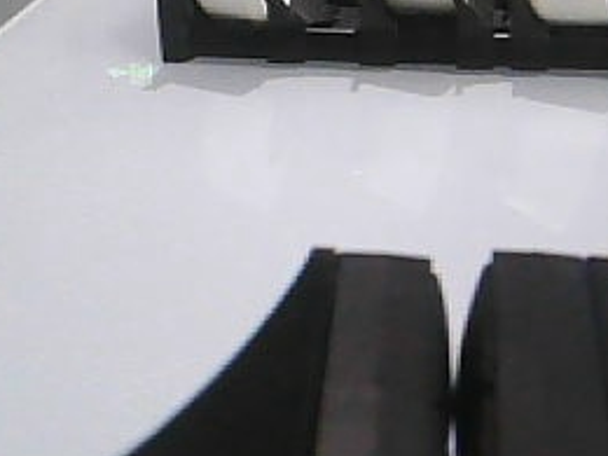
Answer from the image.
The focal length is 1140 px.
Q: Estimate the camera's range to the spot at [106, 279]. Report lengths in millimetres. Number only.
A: 502
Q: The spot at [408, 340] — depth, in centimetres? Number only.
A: 10.1
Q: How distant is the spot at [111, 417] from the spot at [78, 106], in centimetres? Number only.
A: 28.4
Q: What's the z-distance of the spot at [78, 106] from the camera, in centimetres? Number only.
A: 66.6
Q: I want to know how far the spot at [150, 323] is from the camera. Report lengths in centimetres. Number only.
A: 47.2
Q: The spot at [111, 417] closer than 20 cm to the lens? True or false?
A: false
